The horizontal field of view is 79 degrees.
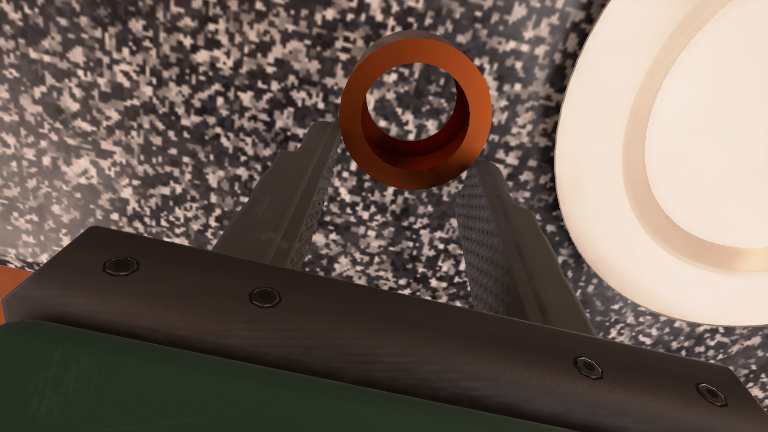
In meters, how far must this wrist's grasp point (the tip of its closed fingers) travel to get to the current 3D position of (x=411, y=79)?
0.10

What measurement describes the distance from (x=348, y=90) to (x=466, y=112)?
0.215 feet

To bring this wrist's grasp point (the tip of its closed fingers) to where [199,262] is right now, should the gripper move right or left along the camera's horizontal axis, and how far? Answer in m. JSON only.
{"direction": "left", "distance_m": 0.035}

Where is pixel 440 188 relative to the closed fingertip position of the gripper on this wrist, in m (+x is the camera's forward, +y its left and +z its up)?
(0.113, -0.029, -0.001)

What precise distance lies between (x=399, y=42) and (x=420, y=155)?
0.07 meters

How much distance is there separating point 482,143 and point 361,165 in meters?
0.05

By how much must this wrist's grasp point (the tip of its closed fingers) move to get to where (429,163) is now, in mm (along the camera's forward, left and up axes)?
(24, -14, 5)

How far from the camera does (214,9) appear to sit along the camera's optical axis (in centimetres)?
25.3

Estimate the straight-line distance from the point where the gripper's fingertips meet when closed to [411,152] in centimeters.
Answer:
3.7

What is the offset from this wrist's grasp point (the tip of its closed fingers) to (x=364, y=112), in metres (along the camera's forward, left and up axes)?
(0.026, 0.015, 0.028)

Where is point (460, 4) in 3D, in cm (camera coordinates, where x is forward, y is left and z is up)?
(24.7, -4.0, 11.2)

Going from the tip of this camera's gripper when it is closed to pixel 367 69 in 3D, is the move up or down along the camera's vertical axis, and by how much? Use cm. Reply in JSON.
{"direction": "up", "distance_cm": 3.3}

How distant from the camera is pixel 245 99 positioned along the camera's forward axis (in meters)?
0.28

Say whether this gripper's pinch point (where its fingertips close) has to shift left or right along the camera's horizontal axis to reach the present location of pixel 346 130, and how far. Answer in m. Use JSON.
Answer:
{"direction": "left", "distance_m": 0.020}

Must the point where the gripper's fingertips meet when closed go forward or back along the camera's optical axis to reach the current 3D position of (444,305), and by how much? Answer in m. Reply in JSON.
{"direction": "back", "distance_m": 0.107}

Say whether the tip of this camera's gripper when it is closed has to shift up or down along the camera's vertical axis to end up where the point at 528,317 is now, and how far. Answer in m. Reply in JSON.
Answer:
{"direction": "down", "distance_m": 0.040}

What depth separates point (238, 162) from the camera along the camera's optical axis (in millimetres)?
294

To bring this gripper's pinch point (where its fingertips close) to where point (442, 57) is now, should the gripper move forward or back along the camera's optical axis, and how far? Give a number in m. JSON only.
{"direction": "back", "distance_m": 0.022}

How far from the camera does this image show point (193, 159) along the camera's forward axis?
0.967ft

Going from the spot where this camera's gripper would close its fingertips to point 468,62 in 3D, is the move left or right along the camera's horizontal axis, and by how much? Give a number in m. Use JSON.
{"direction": "right", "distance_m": 0.023}
